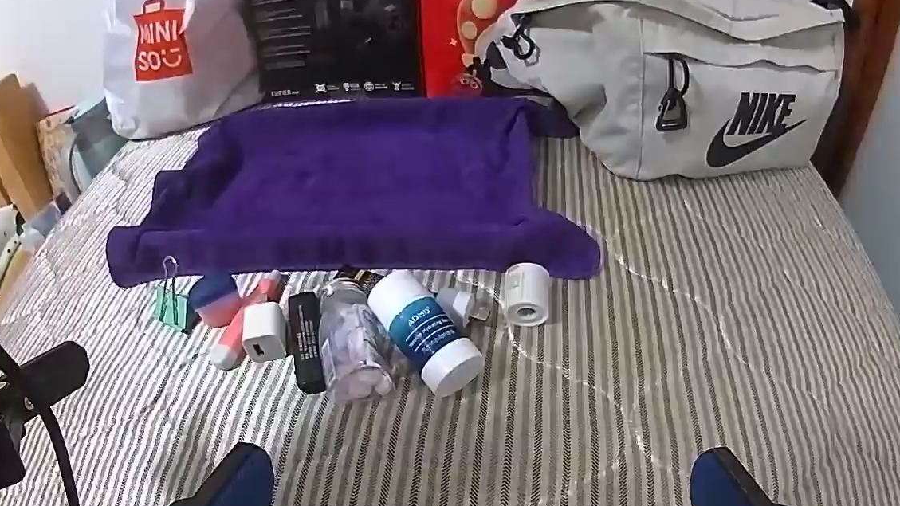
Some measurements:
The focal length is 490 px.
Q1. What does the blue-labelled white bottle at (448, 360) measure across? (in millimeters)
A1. 33mm

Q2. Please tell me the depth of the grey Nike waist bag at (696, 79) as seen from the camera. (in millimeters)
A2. 351mm

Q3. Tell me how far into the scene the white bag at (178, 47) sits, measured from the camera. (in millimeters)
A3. 421mm

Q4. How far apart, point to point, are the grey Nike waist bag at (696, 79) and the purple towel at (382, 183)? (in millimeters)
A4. 288mm

